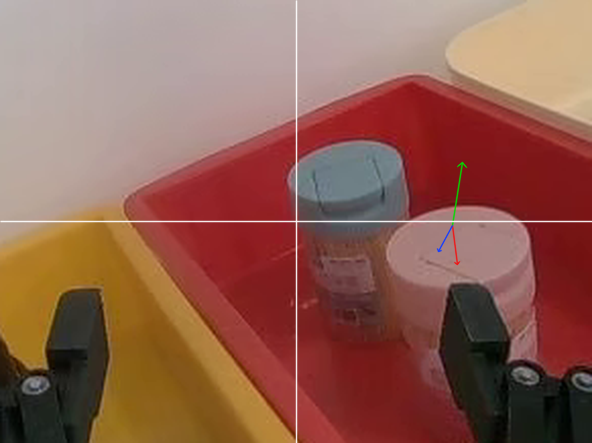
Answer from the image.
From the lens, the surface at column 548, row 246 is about 37.8 cm away.
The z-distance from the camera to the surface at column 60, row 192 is 45.1 cm.
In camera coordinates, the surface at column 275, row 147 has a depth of 41.8 cm.
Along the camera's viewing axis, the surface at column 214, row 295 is 30.7 cm out.
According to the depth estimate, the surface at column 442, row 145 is 43.1 cm from the camera.
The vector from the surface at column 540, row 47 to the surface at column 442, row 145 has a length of 11.5 cm.
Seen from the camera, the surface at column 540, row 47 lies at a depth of 49.4 cm.
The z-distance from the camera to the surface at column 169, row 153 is 47.3 cm.
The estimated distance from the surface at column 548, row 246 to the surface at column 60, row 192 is 26.3 cm.
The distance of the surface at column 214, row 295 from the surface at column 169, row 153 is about 18.5 cm.
